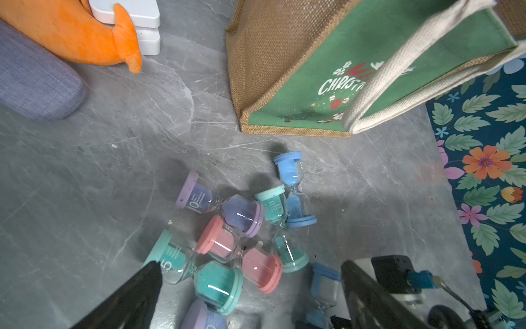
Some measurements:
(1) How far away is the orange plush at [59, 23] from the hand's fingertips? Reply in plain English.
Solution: The gap from the gripper tips to the orange plush at [59, 23] is around 265 millimeters.
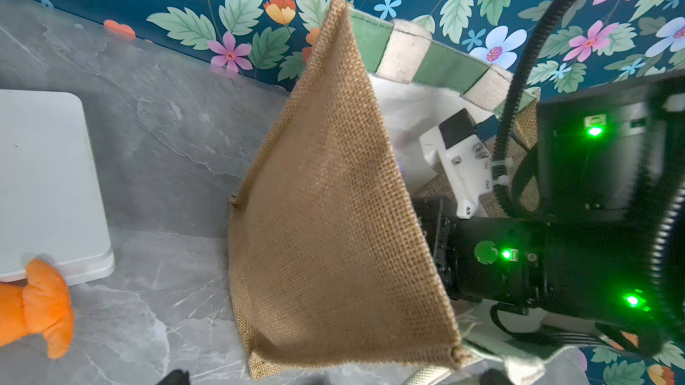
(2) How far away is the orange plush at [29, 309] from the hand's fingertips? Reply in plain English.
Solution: The gap from the gripper tips to the orange plush at [29, 309] is around 227 millimeters.
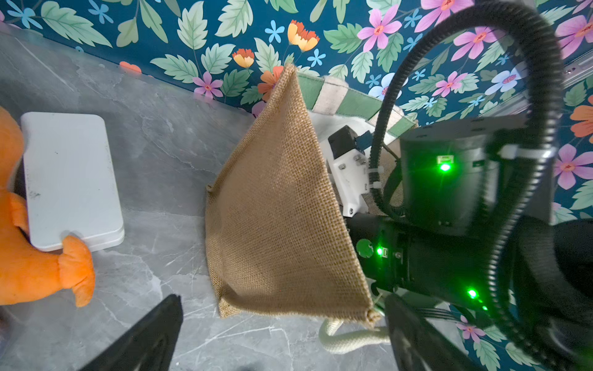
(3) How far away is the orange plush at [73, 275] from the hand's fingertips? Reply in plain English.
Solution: The gap from the gripper tips to the orange plush at [73, 275] is around 222 millimeters.
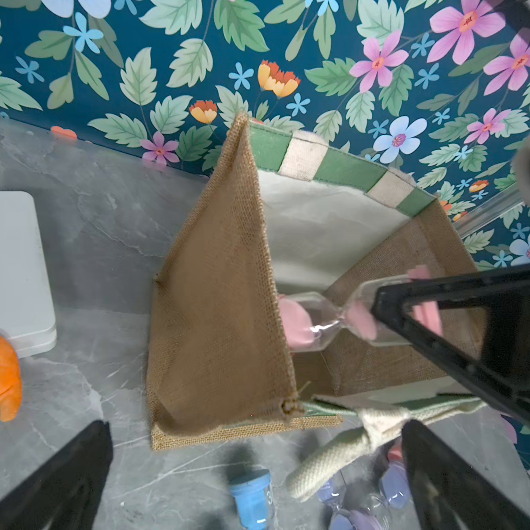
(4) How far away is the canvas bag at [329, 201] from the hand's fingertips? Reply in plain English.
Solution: The gap from the gripper tips to the canvas bag at [329, 201] is around 254 millimeters.
